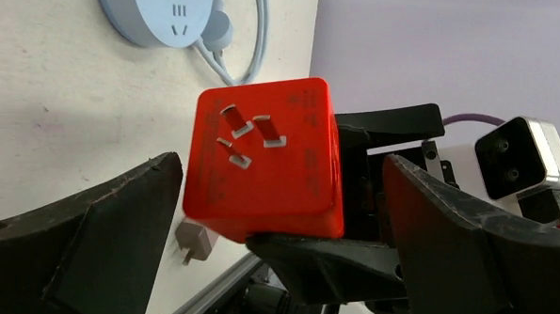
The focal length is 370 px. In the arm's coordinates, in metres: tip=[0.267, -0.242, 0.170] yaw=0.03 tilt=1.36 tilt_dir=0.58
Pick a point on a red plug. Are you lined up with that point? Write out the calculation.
Red plug: at (264, 174)
Going straight down, the gripper lands at: (280, 162)
Error right in the picture: about -0.008 m
Error up in the picture: about -0.002 m
Picture right, in the arm's axes = (cos(yaw), sin(yaw)) = (cos(0.03), sin(0.03)) = (1.000, 0.030)
Picture up, in the arm's axes = (-sin(yaw), cos(yaw)) = (-0.030, 1.000)
Move = error right * picture right + error up * picture up = -0.008 * (1.000, 0.030) + (-0.002) * (-0.030, 1.000) = (-0.008, -0.002) m
Goal = tip + move = (0.267, -0.242) + (-0.008, -0.002) = (0.259, -0.244) m
Length of the move = sqrt((-0.008)^2 + (-0.002)^2) = 0.008 m
Lined up (within 0.02 m)? 0.008 < 0.02, so yes
